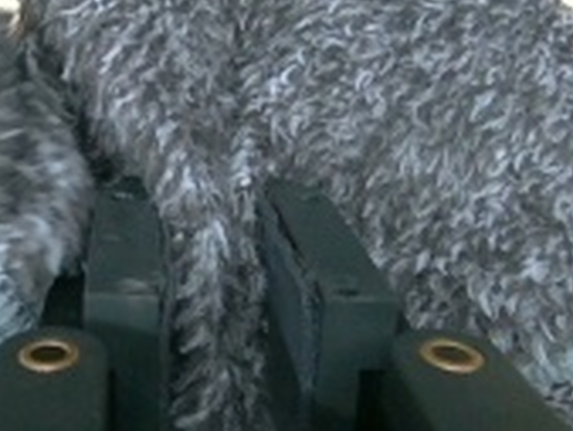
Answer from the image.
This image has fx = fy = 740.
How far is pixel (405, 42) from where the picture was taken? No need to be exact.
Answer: 13 centimetres
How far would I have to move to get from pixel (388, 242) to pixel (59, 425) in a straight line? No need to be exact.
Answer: 7 centimetres
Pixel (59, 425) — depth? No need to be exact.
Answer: 6 centimetres
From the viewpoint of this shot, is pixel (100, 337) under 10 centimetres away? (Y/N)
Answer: Y
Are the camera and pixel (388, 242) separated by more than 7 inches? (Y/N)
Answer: N
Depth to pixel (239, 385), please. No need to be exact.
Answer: 9 centimetres
